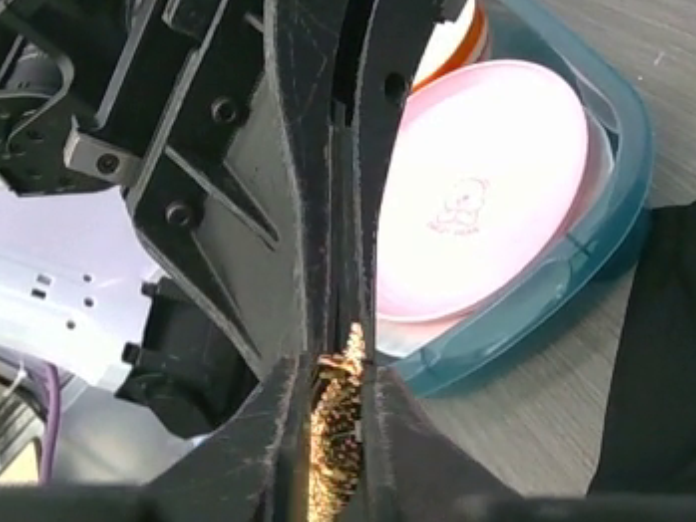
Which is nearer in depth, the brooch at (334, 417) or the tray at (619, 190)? The brooch.
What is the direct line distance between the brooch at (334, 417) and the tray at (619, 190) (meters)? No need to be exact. Around 0.29 meters.
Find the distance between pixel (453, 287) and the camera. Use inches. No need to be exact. Around 19 inches.
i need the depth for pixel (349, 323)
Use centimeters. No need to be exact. Around 16 centimeters.
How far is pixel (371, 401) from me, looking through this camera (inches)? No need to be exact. Around 5 inches.
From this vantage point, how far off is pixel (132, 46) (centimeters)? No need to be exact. Around 20 centimeters.
